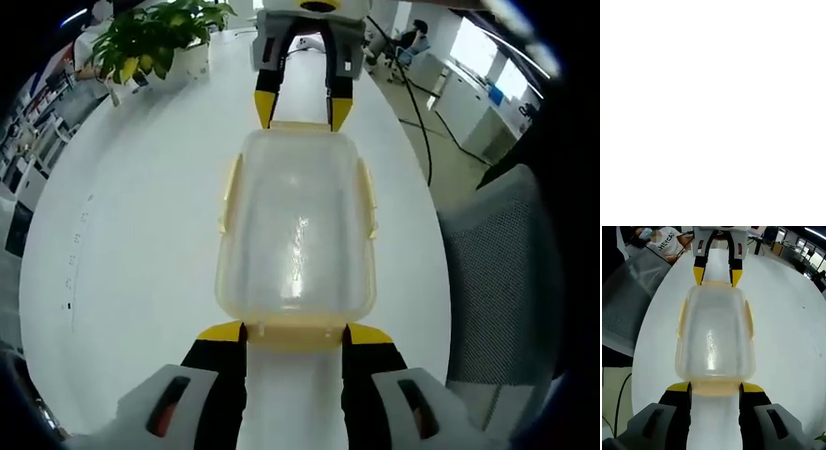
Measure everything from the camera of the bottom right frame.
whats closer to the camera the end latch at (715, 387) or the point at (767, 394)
end latch at (715, 387)
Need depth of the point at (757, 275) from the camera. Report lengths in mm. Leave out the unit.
324
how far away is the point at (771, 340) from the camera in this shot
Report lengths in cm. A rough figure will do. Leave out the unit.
21
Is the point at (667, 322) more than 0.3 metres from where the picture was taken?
Nope
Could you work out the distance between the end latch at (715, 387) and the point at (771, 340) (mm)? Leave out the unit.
181
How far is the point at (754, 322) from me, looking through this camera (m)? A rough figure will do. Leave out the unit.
0.23
